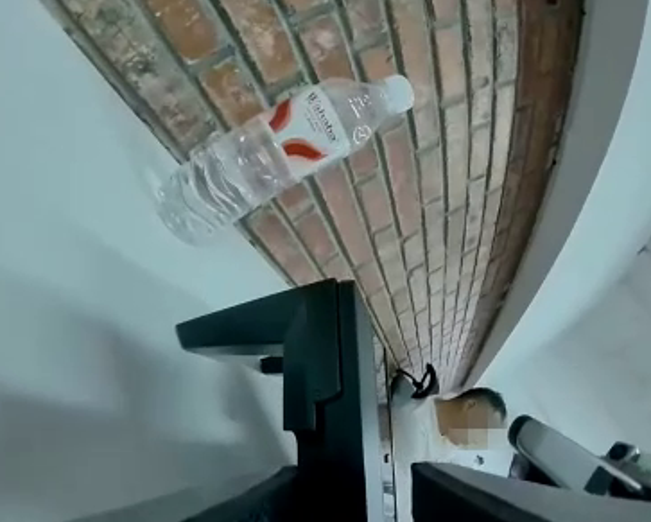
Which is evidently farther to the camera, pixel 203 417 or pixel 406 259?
pixel 406 259

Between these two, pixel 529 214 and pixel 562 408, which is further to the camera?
pixel 562 408

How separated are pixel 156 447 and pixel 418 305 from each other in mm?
821

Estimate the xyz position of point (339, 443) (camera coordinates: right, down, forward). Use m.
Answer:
(0.004, 0.064, 0.080)

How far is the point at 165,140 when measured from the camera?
0.987 feet

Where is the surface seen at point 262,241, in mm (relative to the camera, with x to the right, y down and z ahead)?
(-102, -34, 453)

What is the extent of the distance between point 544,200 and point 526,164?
0.17m

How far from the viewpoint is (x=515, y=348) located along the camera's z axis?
1.41 m

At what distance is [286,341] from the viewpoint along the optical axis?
0.364 ft

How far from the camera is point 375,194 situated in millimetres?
476

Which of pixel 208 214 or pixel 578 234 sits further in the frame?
pixel 578 234

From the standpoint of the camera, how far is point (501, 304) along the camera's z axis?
1088mm

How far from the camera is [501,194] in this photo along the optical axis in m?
0.60

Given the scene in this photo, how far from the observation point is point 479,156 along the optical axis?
0.50 meters

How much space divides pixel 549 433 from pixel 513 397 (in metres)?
3.17

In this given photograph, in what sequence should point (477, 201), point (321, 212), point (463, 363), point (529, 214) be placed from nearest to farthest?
point (321, 212) → point (477, 201) → point (529, 214) → point (463, 363)

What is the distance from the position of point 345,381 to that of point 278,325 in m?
0.04

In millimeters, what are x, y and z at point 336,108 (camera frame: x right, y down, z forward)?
(7, -117, 206)

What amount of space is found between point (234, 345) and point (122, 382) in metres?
0.05

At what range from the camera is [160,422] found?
10.2cm

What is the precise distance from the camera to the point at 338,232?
50.2 cm

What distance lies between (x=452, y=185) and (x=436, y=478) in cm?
55.8

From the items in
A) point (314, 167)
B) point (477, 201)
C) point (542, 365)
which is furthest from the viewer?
point (542, 365)
